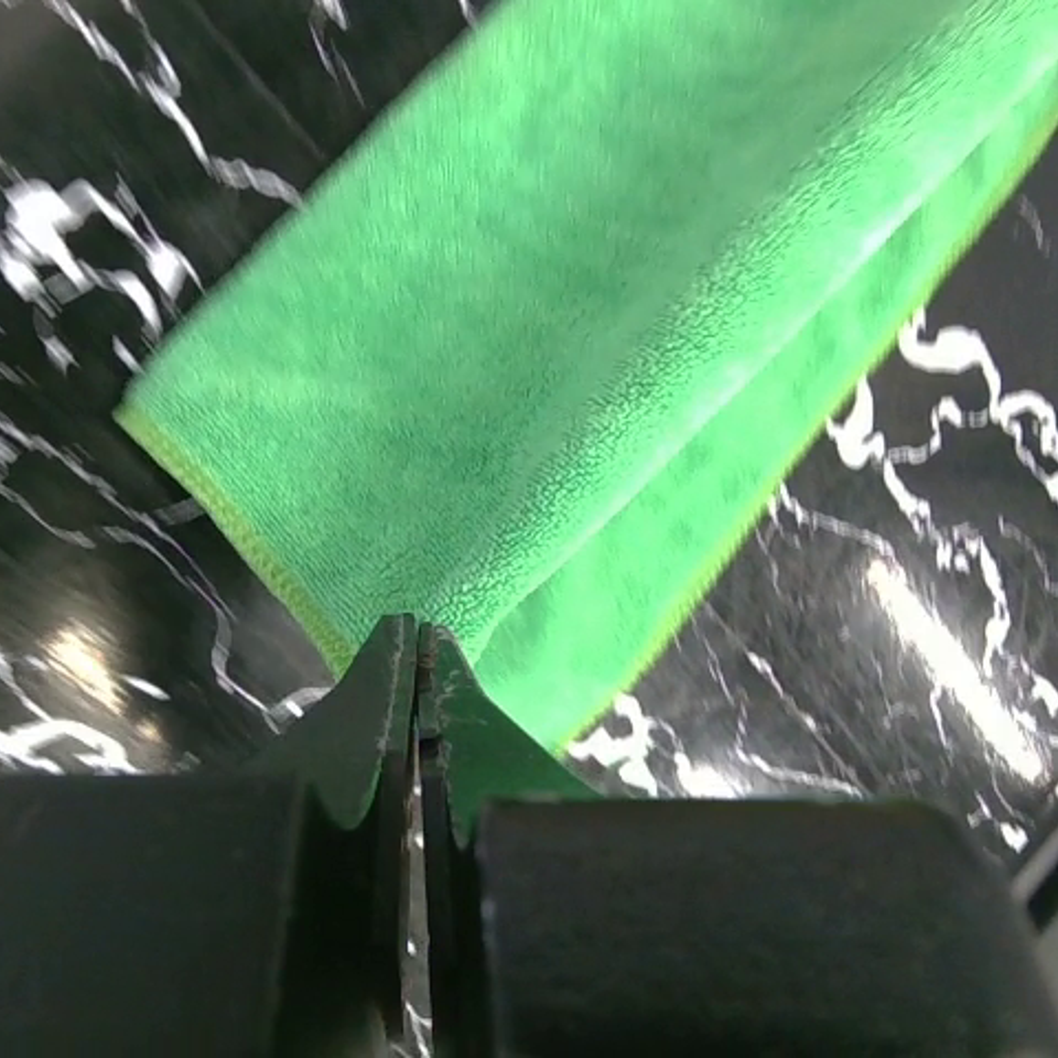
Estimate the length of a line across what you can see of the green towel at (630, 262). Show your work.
Actual size: about 15.9 cm
Edges: (410, 93), (825, 413)
Apparent size = sqrt((825 - 410)^2 + (413 - 93)^2) = 524 px
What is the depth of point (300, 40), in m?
0.21
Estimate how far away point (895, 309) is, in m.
0.27
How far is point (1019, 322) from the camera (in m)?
0.29
